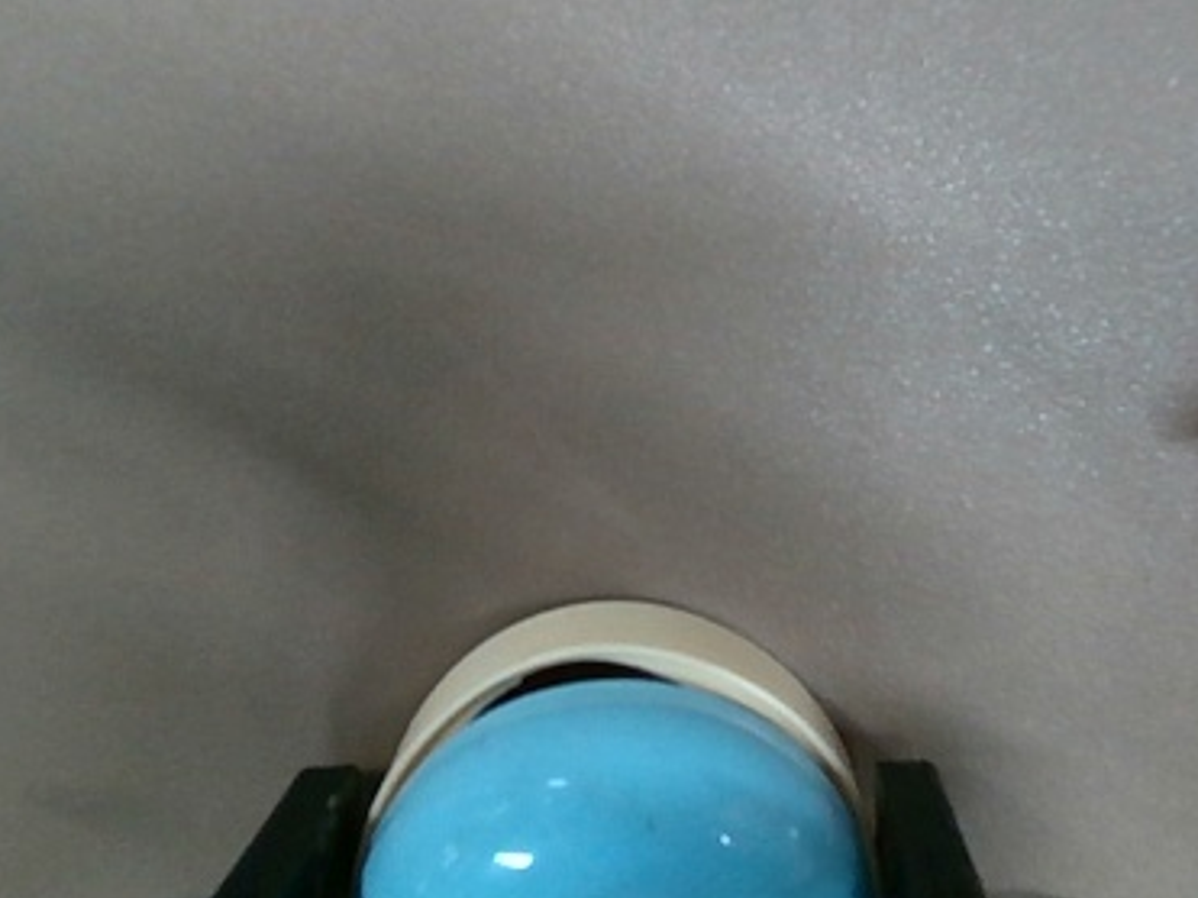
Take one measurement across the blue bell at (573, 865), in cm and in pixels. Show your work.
Actual size ≈ 5.5 cm
Endpoints: (360, 865), (873, 865)
Size in pixels = 873 − 360 = 513 px
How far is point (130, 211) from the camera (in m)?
0.145
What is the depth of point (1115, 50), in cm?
14.6
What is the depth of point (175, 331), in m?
0.147
